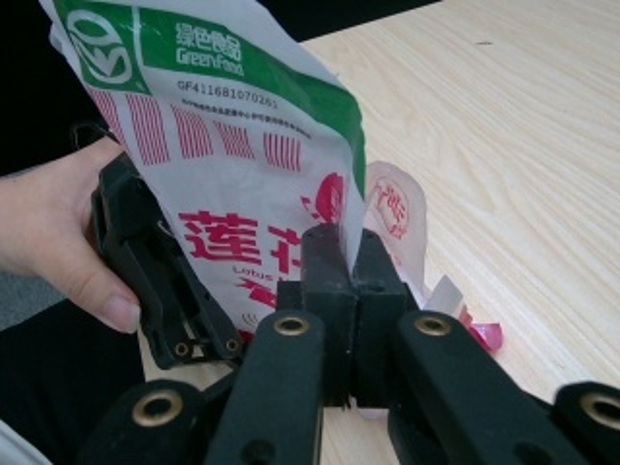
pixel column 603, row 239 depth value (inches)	10.3
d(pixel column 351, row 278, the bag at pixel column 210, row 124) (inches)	1.8
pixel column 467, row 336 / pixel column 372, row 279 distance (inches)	0.8
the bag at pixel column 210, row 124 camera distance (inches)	3.7
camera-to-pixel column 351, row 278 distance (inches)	3.4
